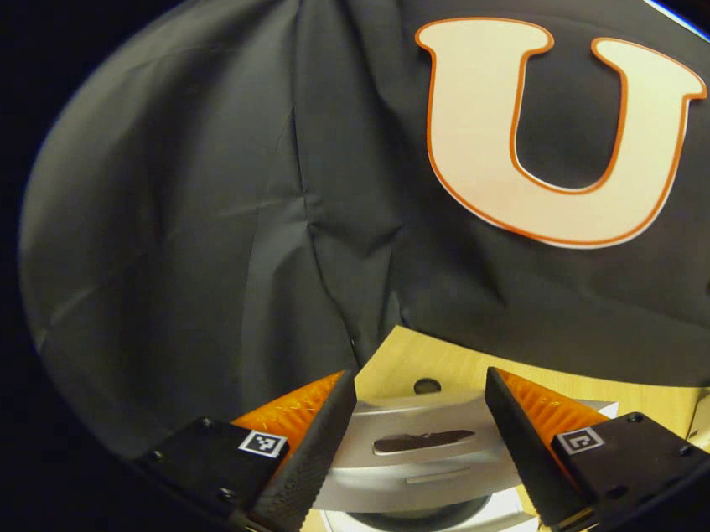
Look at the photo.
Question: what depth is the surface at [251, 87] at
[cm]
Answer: 31.7 cm.

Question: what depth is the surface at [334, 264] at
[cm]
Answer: 46.9 cm.

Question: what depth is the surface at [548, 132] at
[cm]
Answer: 15.4 cm.

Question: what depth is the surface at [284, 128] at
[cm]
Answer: 36.8 cm.

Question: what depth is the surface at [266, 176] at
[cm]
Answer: 39.5 cm.

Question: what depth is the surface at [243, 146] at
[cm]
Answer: 35.6 cm.

